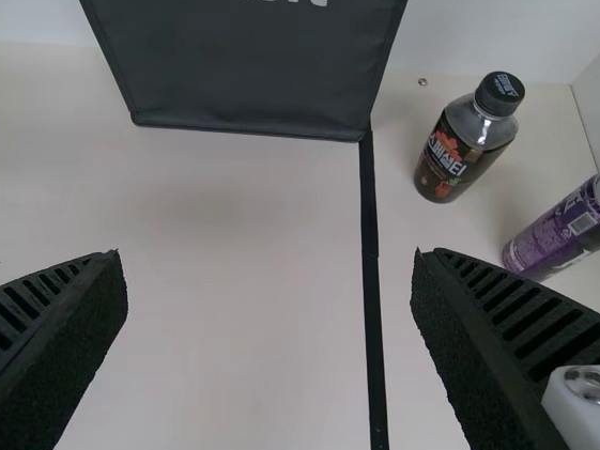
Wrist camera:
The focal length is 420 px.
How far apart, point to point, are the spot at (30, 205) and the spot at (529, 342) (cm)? About 52.8 cm
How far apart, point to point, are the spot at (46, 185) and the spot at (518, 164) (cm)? About 58.7 cm
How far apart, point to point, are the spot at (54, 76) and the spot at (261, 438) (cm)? About 52.1 cm
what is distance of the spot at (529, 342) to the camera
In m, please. About 0.075 m
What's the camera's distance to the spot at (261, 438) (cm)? About 38.3 cm
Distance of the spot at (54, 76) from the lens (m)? About 0.557 m
